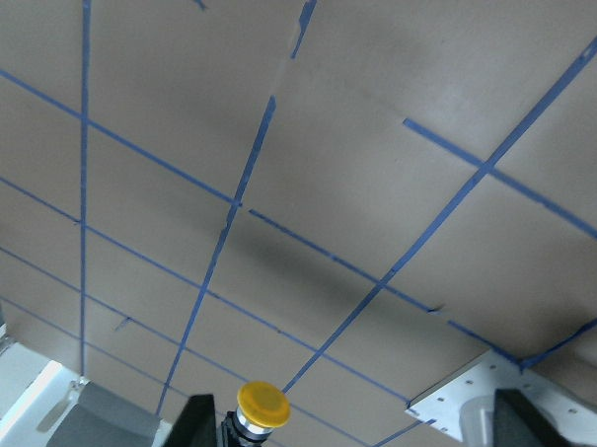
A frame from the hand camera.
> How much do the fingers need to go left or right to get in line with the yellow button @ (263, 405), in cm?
6.5 cm to the left
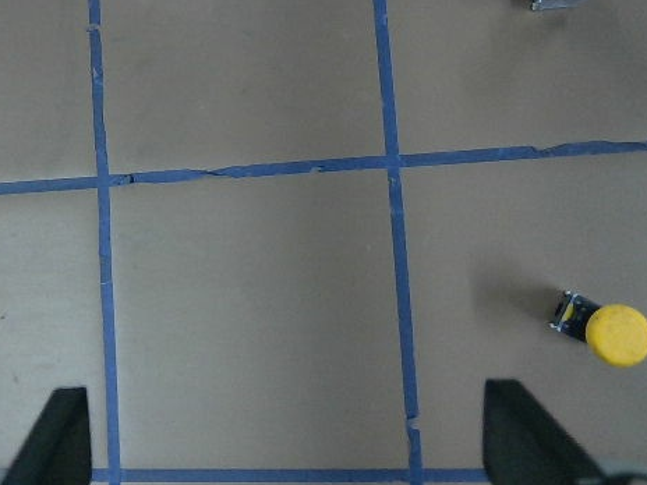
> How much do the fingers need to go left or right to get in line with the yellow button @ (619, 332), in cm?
22.8 cm to the right
